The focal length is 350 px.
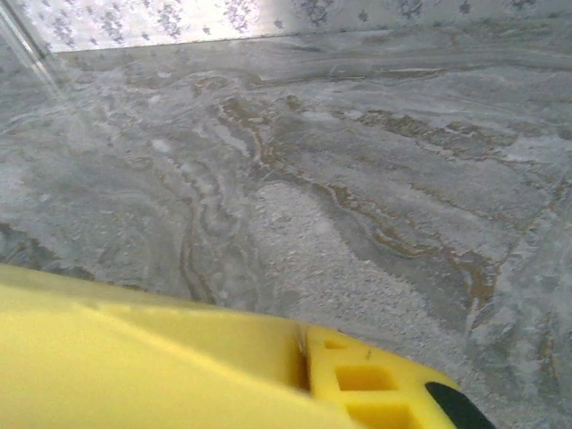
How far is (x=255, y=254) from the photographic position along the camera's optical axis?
0.742 feet

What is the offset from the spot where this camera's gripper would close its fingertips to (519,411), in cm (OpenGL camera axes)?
(9.5, -4.5, -4.9)

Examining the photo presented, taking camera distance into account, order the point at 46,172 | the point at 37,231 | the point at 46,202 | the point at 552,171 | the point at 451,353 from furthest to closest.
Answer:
the point at 46,172 → the point at 46,202 → the point at 37,231 → the point at 552,171 → the point at 451,353

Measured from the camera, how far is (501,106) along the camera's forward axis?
282mm

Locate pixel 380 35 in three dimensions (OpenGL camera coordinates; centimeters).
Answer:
(11.3, 21.9, -42.2)

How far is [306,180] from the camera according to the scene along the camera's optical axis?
0.266 m

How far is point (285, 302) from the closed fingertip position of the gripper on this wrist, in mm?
105

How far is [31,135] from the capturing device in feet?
1.371

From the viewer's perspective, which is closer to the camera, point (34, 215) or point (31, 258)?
point (31, 258)

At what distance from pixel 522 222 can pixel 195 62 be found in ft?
1.440

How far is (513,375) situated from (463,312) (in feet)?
0.109

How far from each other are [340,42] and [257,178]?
10.02 inches

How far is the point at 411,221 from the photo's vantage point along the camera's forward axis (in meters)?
0.220

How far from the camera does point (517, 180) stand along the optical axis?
0.226 meters

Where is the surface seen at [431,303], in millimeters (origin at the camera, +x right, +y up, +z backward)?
(75, -46, -181)

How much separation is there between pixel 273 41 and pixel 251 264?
1.214 ft

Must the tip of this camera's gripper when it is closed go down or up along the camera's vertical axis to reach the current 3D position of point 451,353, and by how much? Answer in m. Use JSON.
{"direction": "down", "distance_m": 0.030}

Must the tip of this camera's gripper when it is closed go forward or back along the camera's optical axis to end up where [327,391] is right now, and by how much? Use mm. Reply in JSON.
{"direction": "back", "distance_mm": 32}

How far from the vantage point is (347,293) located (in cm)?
19.4

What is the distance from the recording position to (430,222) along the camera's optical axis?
21.6 cm

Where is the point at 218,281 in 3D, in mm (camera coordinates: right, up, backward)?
(-43, -41, -217)

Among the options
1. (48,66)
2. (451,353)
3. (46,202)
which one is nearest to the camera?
(451,353)

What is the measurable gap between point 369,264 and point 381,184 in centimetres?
7.0

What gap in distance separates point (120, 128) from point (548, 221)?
39.8 centimetres

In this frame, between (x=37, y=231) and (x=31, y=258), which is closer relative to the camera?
(x=31, y=258)

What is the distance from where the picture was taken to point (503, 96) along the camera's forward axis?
292 millimetres
